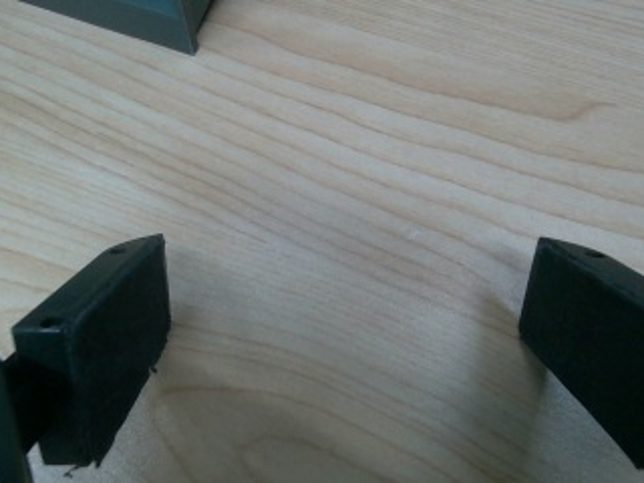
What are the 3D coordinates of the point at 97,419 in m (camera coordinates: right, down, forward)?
(-0.033, 0.026, 0.063)

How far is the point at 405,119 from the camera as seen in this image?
0.132 meters

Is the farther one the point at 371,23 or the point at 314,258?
the point at 371,23

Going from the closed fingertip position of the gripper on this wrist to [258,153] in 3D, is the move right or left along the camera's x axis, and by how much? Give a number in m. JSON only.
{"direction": "left", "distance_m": 0.022}

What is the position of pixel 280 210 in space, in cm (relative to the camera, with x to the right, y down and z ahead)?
(-1.1, -0.8, 11.6)

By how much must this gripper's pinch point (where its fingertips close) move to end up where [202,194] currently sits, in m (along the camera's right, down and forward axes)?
(-0.036, -0.019, 0.005)

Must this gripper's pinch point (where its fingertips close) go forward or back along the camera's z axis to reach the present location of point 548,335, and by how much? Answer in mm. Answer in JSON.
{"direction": "back", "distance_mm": 29}

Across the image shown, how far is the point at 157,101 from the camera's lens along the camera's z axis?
5.20 inches

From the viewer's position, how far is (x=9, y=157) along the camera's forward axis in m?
0.121

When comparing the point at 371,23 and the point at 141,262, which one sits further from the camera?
the point at 371,23

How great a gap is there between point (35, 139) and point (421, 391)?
0.414 ft

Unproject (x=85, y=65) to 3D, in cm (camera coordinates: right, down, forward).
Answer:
(-7.7, -5.8, 13.9)

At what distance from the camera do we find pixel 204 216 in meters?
0.114

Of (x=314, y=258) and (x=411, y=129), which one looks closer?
(x=314, y=258)

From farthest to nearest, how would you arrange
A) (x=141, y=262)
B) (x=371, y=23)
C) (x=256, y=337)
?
(x=371, y=23)
(x=256, y=337)
(x=141, y=262)

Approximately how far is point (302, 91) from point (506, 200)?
0.068 meters

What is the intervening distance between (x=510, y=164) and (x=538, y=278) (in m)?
0.050

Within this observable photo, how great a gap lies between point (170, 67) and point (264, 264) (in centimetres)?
7.8

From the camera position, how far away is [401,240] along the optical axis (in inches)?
4.44

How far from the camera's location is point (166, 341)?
0.099 meters

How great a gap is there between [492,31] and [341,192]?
0.281 feet

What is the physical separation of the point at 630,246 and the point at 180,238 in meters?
0.115

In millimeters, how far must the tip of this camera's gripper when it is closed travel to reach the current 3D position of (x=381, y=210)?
20

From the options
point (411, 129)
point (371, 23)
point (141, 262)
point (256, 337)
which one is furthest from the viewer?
point (371, 23)

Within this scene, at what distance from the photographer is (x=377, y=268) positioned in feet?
0.357

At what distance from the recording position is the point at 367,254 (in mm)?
111

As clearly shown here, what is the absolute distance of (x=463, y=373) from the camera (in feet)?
0.323
